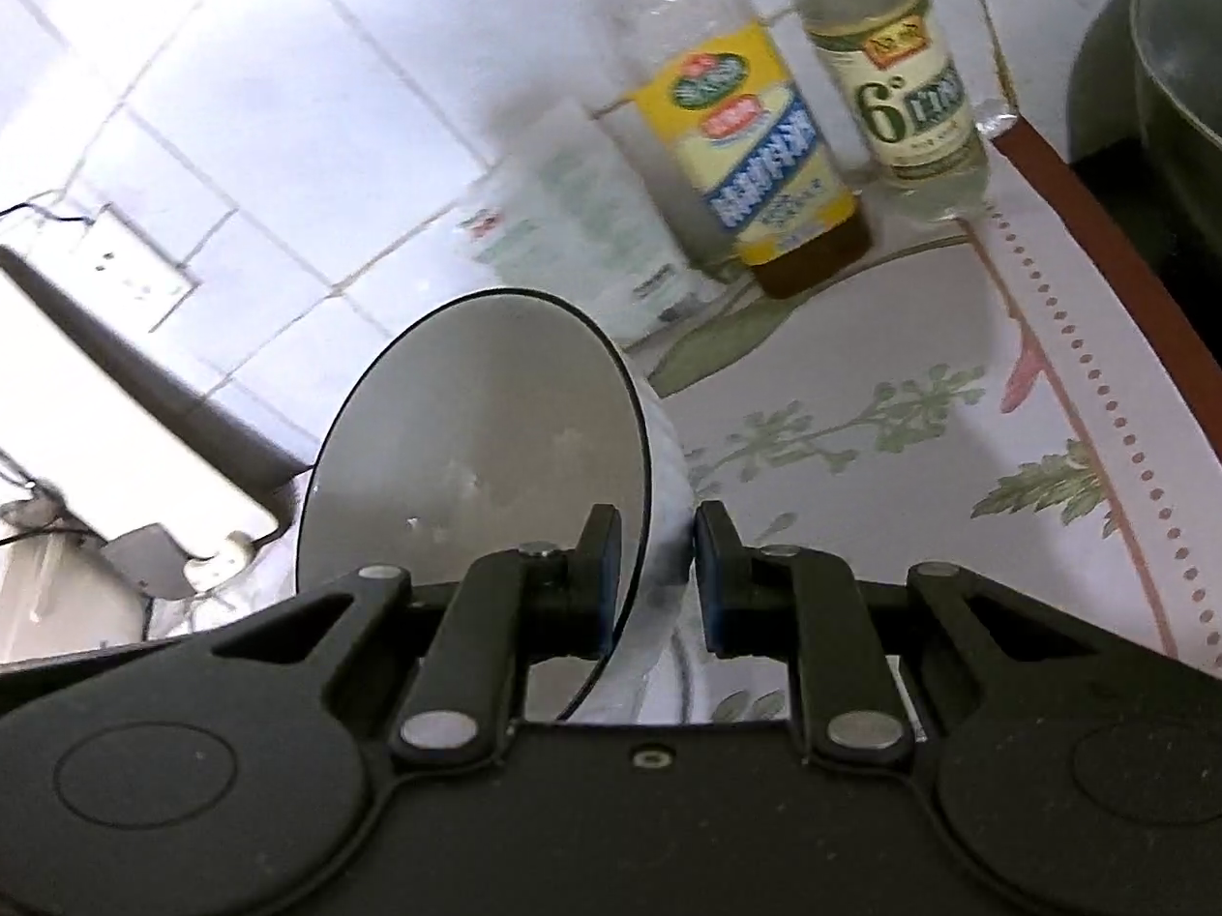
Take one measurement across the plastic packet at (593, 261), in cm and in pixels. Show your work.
True size ≈ 13.3 cm
Edge pixels: (504, 161), (655, 331)
Size in pixels = √((655 - 504)² + (331 - 161)²) = 227 px
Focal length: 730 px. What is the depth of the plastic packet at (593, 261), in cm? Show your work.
Depth = focal length · true size / size in pixels = 730 · 13.3 / 227 = 42.8 cm
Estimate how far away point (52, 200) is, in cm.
36.7
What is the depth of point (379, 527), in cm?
17.5
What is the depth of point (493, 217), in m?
0.40
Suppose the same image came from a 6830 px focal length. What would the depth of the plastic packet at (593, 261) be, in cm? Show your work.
Depth = focal length · true size / size in pixels = 6830 · 13.3 / 227 = 400.2 cm
